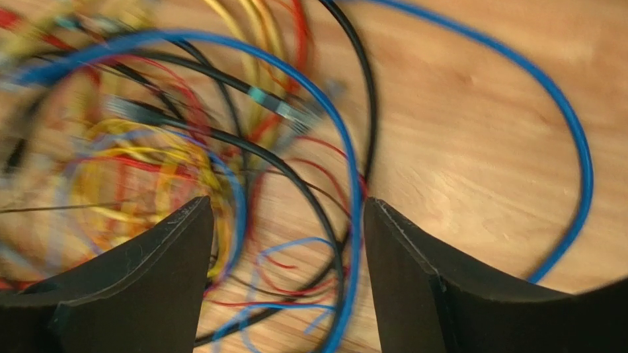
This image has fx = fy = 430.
the surface at (180,79) depth value (inches) ... 12
the surface at (412,198) depth beyond the surface at (130,250) (inches) ... 8
the surface at (412,198)–the surface at (113,20) distance (inches) ... 10
camera range to the surface at (587,26) (inches) ... 10
